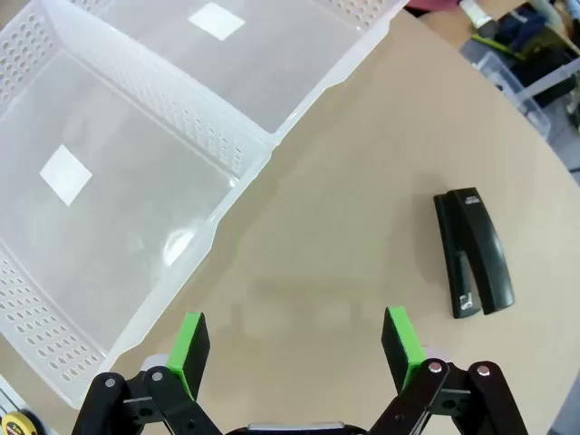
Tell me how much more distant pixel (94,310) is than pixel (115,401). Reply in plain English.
Along the optical axis, pixel (94,310) lies beyond pixel (115,401) by 0.154m.
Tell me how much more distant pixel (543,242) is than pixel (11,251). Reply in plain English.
Along the optical axis, pixel (543,242) lies beyond pixel (11,251) by 0.088m.
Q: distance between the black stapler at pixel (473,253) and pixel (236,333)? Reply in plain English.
distance from the black stapler at pixel (473,253) to pixel (236,333) is roughly 0.206m
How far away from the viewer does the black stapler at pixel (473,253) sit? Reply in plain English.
In this image, the depth of the black stapler at pixel (473,253) is roughly 0.247m.
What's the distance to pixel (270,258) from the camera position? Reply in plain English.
Looking through the camera, pixel (270,258) is about 0.262m away.
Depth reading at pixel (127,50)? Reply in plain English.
Pixel (127,50) sits 0.199m from the camera.
